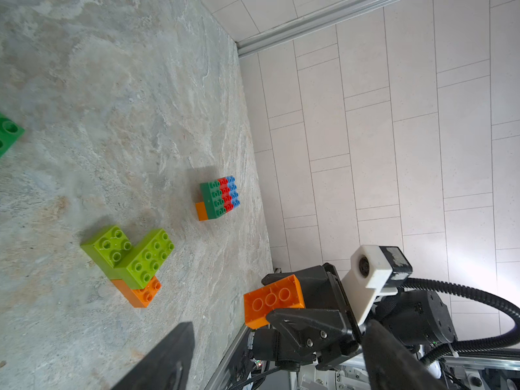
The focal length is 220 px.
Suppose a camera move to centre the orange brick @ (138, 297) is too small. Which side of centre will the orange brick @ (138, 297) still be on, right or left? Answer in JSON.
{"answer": "left"}

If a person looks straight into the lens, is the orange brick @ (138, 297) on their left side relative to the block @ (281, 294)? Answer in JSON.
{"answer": "no"}

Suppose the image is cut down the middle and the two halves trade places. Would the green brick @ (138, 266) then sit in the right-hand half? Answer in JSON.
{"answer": "yes"}

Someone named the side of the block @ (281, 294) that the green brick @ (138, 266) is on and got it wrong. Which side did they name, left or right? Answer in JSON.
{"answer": "right"}

